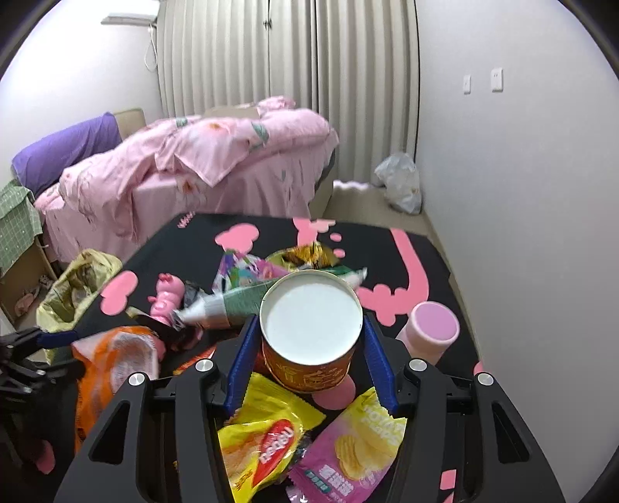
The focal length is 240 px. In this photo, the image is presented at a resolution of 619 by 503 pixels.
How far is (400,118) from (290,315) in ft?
7.166

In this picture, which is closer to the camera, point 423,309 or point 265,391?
point 265,391

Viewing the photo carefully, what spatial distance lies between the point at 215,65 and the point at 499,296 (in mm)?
2805

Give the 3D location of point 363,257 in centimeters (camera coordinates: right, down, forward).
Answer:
(8.3, -0.5, 36.5)

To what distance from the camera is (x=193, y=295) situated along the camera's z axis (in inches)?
10.56

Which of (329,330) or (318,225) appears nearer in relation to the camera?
(329,330)

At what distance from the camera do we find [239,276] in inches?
10.12

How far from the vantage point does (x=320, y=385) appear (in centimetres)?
11.5

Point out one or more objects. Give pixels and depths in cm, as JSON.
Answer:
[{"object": "pink tub", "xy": [431, 329], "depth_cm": 17.9}]

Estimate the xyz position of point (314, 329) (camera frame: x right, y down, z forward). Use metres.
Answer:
(0.002, 0.032, 0.107)

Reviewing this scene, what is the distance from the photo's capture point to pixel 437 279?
0.331 metres

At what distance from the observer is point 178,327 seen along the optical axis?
208 mm

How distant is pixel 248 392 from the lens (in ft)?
0.555

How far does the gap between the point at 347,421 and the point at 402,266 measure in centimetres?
25.5

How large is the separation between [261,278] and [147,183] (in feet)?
1.718

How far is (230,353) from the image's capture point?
84 millimetres

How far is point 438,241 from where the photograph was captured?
1.278m

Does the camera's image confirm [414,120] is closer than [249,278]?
No
